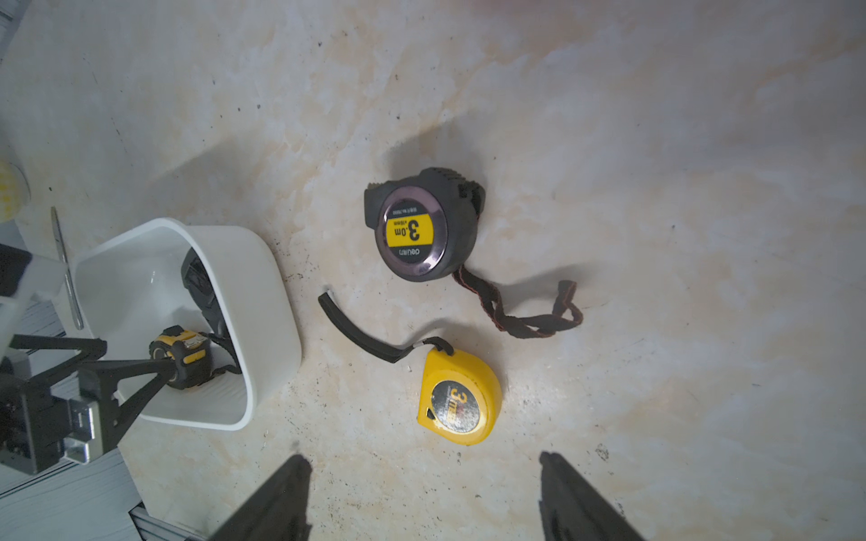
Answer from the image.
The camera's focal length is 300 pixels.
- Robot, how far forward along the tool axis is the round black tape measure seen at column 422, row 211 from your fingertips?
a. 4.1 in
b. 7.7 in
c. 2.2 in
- a
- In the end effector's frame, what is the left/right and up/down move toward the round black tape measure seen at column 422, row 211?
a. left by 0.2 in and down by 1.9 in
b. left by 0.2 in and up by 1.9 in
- b
